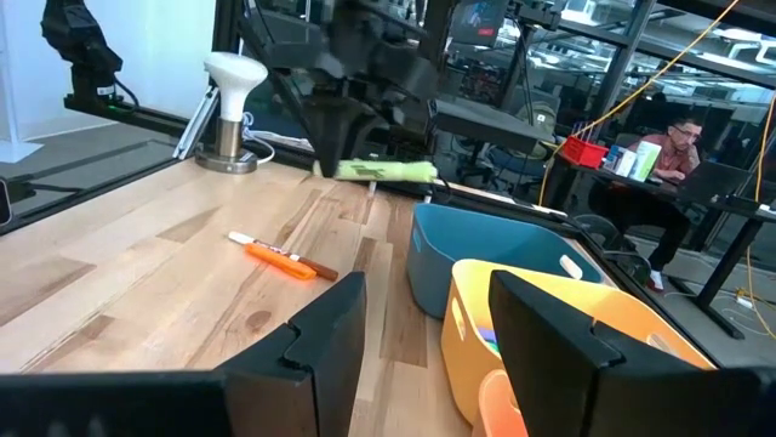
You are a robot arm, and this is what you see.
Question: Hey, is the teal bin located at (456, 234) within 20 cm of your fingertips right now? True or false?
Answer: false

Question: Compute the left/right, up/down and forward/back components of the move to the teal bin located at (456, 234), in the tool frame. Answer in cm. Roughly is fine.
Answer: right 7 cm; down 14 cm; forward 37 cm

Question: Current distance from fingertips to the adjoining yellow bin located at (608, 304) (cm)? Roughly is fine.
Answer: 36 cm

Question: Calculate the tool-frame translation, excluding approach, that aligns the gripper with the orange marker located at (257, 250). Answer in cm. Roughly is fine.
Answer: left 16 cm; down 13 cm

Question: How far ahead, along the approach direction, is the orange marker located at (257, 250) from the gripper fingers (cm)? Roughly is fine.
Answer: 30 cm

